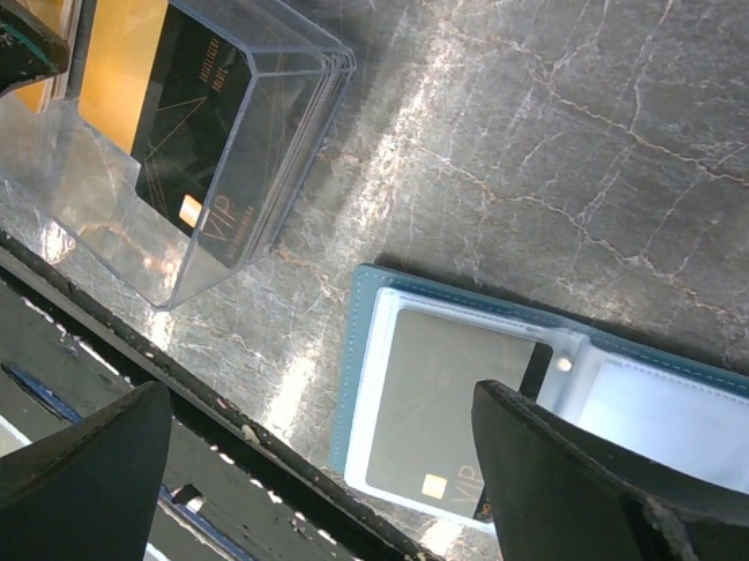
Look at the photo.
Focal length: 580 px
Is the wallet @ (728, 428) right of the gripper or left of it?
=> I'm going with right.
